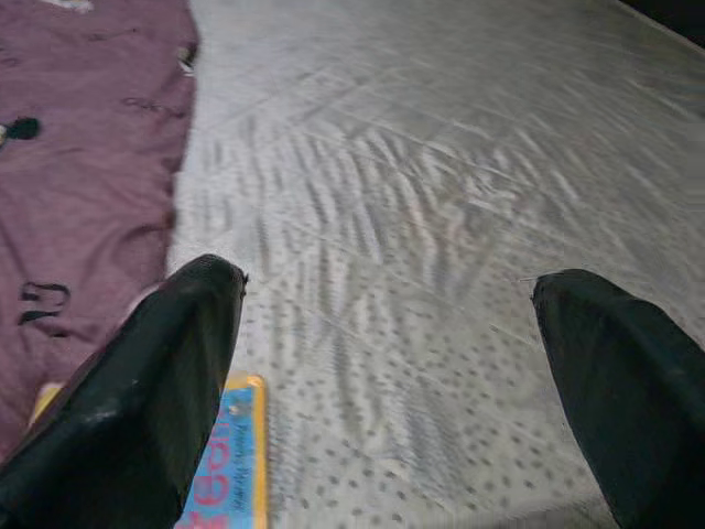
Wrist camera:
[INFO] the surface at (545, 207) farther than the surface at (485, 272) by: 10.0 cm
[INFO] the surface at (585, 418) camera range: 8.4 cm
[INFO] the surface at (73, 237) camera range: 48.6 cm
[INFO] depth of the surface at (424, 256): 55.2 cm
[INFO] the surface at (627, 387) depth (from camera): 7.1 cm
[INFO] the surface at (546, 302) depth value: 10.0 cm
